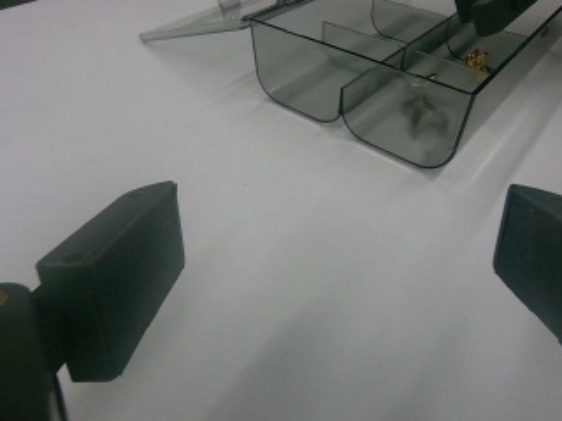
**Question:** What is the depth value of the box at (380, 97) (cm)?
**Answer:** Approximately 16.8 centimetres.

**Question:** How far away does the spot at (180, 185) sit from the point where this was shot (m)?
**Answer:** Approximately 0.181 metres.

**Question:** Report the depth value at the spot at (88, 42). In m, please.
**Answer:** Approximately 0.297 metres.

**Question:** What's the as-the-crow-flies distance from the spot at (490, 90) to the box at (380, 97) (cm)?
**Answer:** Approximately 4.7 centimetres.

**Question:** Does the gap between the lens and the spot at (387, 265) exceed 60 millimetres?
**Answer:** Yes.

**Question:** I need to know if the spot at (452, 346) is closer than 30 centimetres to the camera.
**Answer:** Yes.

